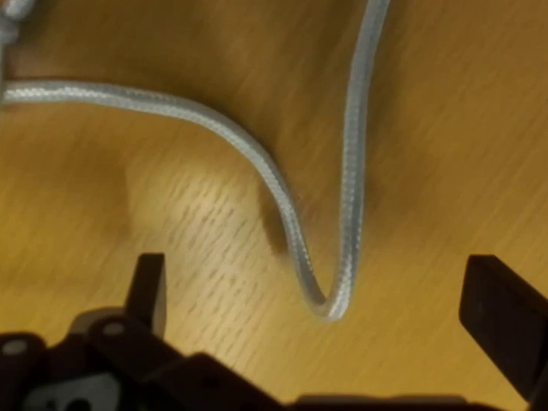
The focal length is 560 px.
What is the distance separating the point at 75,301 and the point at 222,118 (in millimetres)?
80

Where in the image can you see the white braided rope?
[194, 113]

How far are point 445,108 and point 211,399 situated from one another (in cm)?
14.9

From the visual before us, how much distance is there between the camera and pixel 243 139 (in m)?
0.18

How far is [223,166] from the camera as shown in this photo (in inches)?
7.28

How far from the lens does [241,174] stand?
188 millimetres

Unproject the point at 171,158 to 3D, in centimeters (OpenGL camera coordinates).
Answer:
(-3.4, 1.5, -17.9)

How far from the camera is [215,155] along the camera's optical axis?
7.20 inches

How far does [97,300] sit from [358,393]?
114 mm

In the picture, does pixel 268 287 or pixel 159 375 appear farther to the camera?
pixel 268 287

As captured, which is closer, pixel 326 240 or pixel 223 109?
pixel 223 109

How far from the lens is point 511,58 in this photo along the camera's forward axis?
20.4cm

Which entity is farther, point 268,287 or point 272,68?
point 268,287

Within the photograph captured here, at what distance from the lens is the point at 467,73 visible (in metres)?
0.20

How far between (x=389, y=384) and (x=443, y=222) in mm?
72

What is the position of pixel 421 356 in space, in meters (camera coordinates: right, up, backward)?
(0.059, -0.061, -0.237)

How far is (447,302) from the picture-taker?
0.759ft

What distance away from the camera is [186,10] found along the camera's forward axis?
16.5cm
